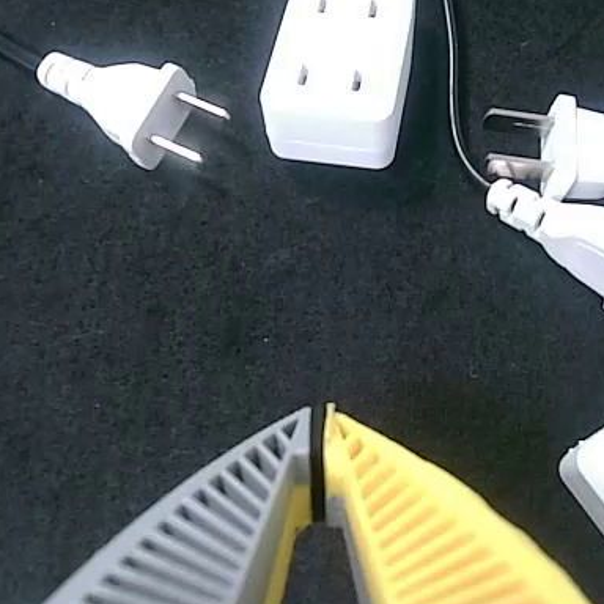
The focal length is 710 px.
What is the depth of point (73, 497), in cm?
15.5
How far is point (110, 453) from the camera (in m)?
0.157
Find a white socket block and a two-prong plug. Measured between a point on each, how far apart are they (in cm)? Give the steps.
White socket block: at (337, 73), depth ≈ 15.6 cm
Two-prong plug: at (142, 104), depth ≈ 16.7 cm
Difference across the image ≈ 4.6 cm
Depth difference = 16.7 − 15.6 = 1.1 cm
Distance = √(difference across the image² + depth difference²) = √(4.6² + 1.1²) = 4.7 cm
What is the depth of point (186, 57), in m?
0.184
